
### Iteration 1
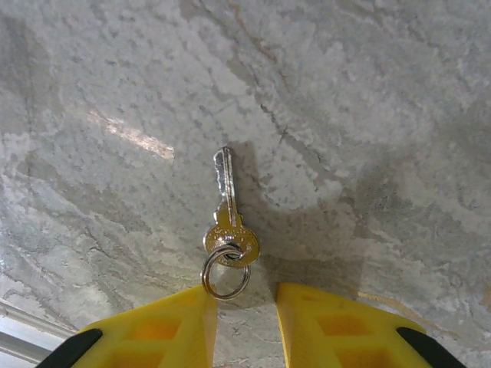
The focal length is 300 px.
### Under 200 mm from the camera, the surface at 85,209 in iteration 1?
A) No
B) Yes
B


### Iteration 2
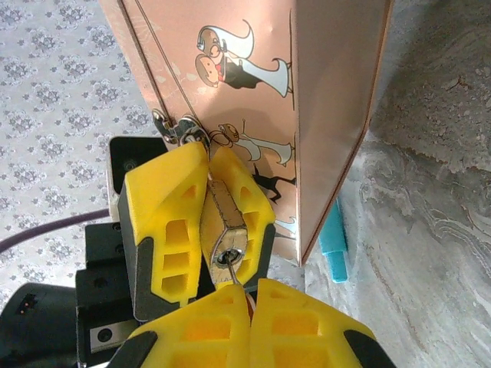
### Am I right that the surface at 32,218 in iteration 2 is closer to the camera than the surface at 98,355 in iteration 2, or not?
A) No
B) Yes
A

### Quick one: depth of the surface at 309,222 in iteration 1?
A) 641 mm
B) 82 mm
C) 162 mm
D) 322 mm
B

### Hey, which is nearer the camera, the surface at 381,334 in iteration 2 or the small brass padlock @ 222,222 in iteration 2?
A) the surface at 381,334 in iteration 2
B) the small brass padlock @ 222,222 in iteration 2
B

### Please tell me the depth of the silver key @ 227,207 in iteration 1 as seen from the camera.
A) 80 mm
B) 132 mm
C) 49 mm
A

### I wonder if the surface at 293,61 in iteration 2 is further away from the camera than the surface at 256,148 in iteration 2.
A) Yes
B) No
B

